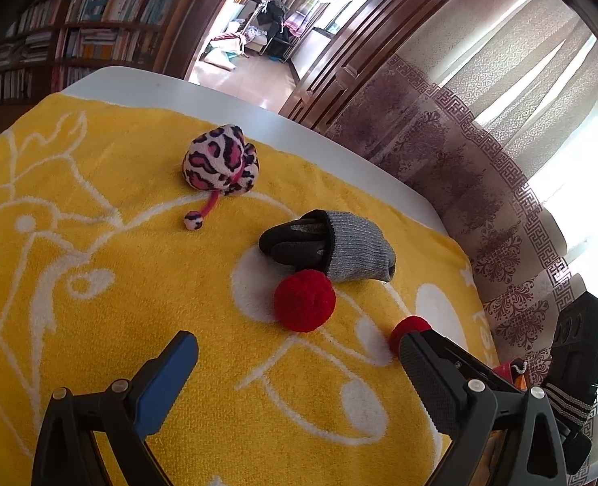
Range to the patterned curtain at <456, 147>? Answer: The depth is 50.7 cm.
depth check: the white table at <140, 84> vs the point at <344, 342>, which is farther Answer: The white table at <140, 84>, I'd say.
How much extra distance from the camera does the point at <362, 191> have compared with the leopard-print plush toy at <221, 163>? Answer: Estimated 19.1 cm.
From where the camera stands, is the point at <380, 83> or the point at <391, 328> closer? Answer: I'd say the point at <391, 328>.
Depth to the point at <313, 273>, please. Answer: Its depth is about 15.6 cm.
Tell which is farther away: the point at <299, 459> or the point at <336, 410>. Answer: I'd go with the point at <336, 410>.
